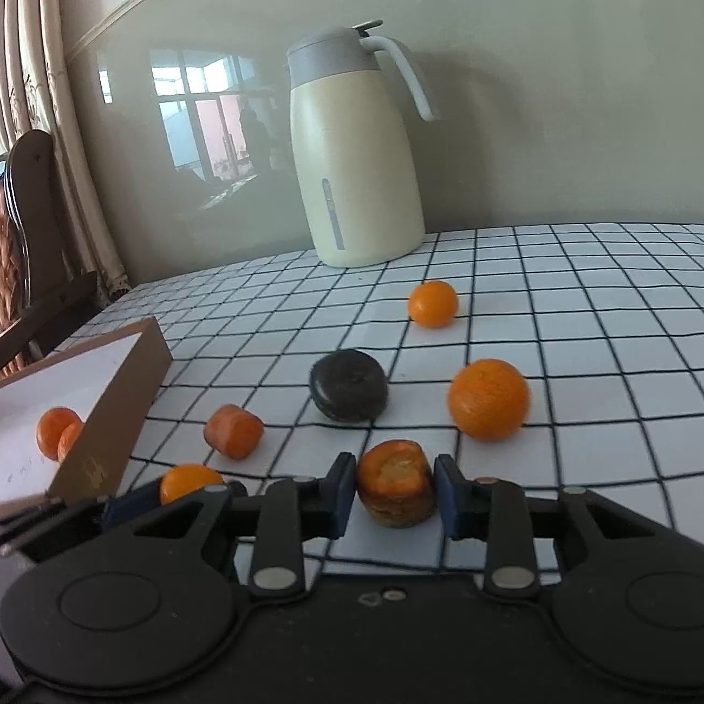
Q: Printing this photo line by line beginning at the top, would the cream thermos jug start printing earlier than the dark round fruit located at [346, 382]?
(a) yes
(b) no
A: a
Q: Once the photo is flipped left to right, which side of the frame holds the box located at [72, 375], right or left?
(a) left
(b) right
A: b
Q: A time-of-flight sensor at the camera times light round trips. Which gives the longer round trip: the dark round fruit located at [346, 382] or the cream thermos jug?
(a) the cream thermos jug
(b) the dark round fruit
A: a
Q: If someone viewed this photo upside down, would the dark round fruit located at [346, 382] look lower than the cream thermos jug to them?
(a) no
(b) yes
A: a
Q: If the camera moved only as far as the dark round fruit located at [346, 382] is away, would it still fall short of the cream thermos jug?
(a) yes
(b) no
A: a
